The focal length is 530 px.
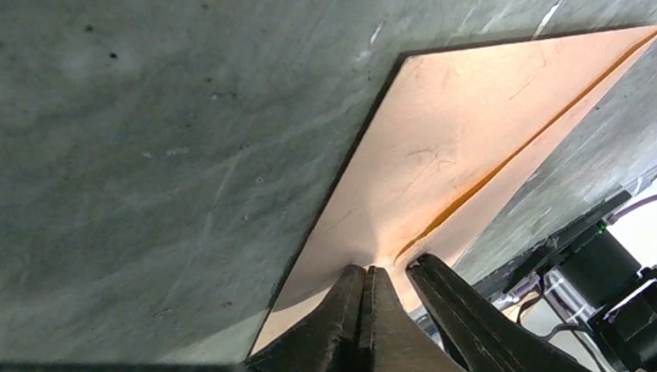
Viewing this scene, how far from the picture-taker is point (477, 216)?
19.2 centimetres

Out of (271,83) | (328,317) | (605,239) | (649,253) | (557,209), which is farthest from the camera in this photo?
(649,253)

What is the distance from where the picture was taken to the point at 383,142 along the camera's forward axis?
10.0cm

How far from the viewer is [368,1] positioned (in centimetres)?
6.8

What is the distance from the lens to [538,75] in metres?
0.12

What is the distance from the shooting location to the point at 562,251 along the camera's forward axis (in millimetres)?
470

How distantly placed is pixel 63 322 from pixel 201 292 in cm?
2.6

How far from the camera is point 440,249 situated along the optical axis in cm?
19.9

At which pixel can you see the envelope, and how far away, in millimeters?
(445, 137), 116 millimeters

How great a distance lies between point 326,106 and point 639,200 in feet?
2.51

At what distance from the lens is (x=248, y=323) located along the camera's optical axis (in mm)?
134

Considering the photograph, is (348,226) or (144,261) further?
(348,226)

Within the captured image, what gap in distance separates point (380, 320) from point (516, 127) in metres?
0.07

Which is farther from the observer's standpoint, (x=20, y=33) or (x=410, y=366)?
(x=410, y=366)

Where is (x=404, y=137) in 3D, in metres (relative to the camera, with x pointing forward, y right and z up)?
(0.103, 0.015, 0.010)

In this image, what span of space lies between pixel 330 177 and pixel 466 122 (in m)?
0.04

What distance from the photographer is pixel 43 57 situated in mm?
49

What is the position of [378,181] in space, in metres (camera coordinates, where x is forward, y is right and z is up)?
(0.112, 0.011, 0.001)
